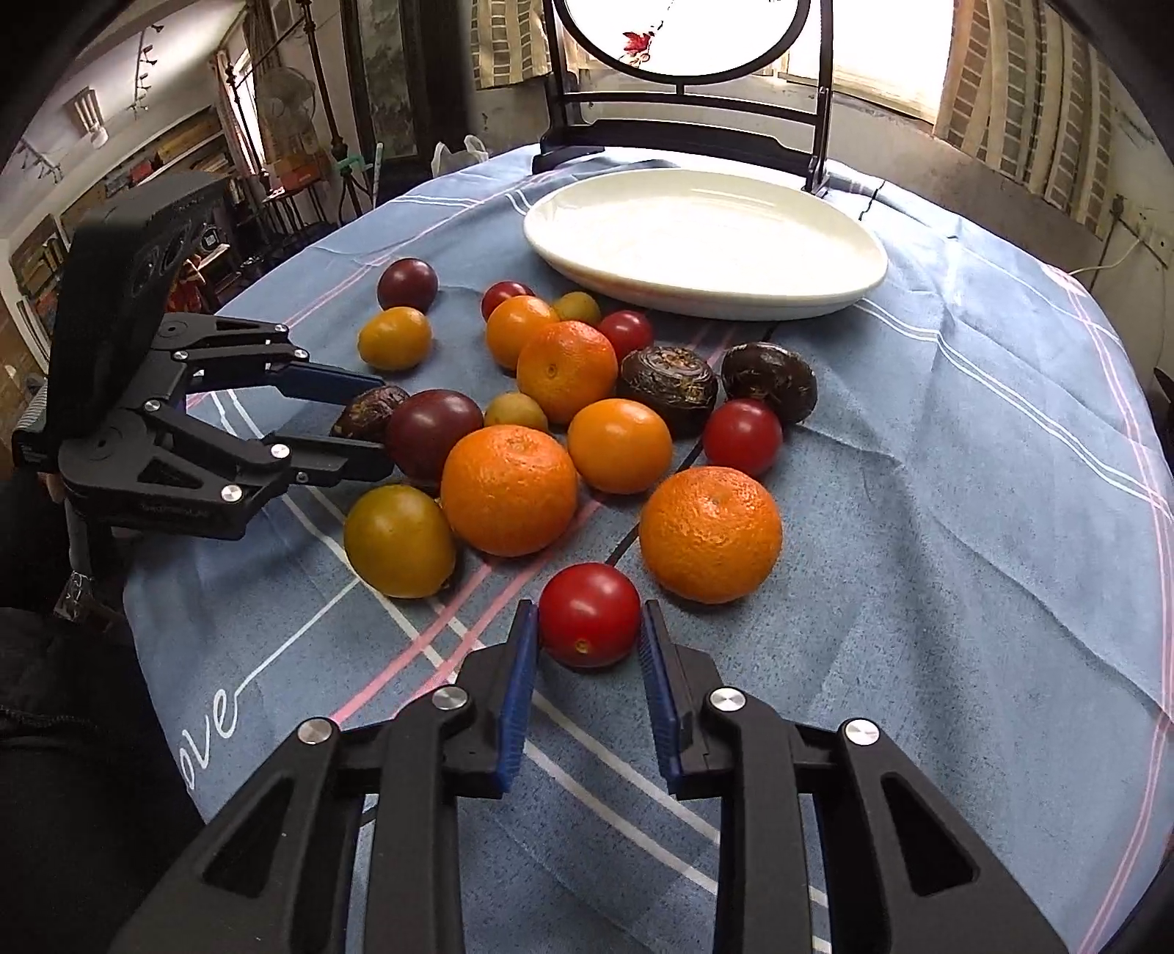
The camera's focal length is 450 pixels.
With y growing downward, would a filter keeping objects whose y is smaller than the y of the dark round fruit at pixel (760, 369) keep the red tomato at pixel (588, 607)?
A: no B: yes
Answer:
A
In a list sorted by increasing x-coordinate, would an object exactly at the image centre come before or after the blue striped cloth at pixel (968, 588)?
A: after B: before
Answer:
B
